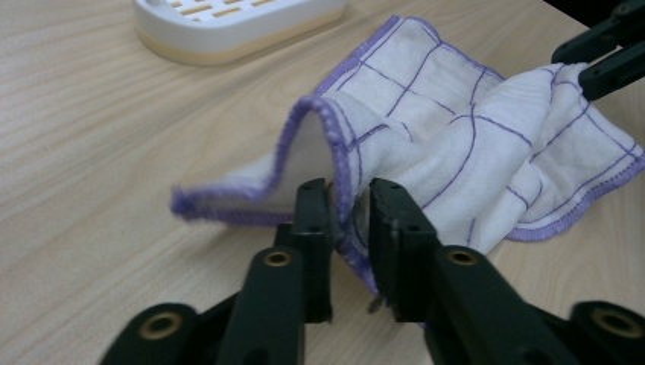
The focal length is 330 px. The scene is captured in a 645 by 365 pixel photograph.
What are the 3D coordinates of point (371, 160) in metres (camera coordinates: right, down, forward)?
(0.017, -0.008, 0.115)

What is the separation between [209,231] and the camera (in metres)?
0.136

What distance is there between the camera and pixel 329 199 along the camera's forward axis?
0.094 meters

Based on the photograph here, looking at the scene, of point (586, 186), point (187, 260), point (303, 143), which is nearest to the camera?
point (303, 143)

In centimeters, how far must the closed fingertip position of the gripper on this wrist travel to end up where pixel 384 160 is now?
2.2

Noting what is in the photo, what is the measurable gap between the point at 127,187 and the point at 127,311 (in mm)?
51

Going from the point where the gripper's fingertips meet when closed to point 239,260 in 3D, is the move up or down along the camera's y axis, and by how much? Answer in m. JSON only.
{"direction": "down", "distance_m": 0.024}

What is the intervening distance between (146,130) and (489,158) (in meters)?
0.162

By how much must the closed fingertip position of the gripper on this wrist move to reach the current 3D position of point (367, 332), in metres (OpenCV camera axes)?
(0.008, 0.052, 0.017)

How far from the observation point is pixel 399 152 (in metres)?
0.129

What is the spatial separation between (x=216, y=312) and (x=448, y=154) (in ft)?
0.380

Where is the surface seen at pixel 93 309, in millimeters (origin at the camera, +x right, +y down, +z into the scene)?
(-77, 42, 110)

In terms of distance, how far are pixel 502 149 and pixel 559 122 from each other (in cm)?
6.4

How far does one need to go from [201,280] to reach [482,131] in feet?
0.474

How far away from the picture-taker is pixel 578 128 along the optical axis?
0.191 m

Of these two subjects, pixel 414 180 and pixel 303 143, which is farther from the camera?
pixel 414 180

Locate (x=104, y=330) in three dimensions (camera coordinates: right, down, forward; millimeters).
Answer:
(-71, 48, 107)

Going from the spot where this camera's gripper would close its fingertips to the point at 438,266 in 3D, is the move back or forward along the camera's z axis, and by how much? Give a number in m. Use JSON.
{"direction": "back", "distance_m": 0.048}

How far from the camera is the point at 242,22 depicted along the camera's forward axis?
18.6cm

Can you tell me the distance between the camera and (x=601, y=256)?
19.1 centimetres

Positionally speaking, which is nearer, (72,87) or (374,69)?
(72,87)

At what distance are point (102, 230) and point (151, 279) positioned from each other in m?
0.028

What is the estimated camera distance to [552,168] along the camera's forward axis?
19.5 cm

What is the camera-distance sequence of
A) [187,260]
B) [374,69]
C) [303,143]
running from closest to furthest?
[303,143]
[187,260]
[374,69]

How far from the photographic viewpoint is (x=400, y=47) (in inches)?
10.17

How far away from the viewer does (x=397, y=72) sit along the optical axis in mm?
241
